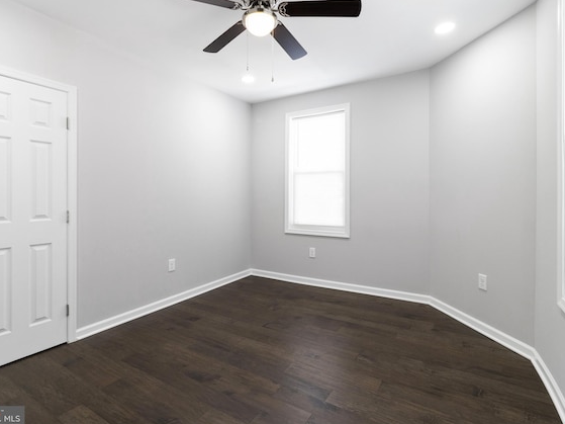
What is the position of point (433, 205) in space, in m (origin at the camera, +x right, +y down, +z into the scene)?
(1.69, -0.07, 3.26)

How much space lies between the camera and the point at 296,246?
4174 mm

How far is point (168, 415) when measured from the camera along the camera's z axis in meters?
1.60

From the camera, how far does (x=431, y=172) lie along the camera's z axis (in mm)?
3284

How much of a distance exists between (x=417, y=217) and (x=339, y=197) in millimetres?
1004

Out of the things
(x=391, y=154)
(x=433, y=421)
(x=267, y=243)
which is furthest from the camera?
(x=267, y=243)

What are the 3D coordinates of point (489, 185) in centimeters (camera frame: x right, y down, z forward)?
(182, -23, 256)

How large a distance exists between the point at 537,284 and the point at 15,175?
12.9 ft

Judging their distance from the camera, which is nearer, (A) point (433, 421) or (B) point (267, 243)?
(A) point (433, 421)

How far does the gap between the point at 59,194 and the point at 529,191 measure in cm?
372

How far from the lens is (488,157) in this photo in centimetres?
257

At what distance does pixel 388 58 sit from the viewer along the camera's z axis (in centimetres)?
302

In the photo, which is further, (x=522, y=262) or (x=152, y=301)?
(x=152, y=301)

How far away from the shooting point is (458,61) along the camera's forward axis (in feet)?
9.43

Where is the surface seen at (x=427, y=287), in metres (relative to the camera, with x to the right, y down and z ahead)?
(1.67, 0.88, 3.35)

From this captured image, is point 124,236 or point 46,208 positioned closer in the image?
point 46,208

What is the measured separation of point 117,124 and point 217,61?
121 centimetres

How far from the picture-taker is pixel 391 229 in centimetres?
351

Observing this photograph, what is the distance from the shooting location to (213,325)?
276cm

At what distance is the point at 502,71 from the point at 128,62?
3390mm

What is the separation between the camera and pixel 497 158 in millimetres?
2491

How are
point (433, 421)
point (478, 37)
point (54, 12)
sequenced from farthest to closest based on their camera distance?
point (478, 37) > point (54, 12) > point (433, 421)

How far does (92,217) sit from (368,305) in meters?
2.97
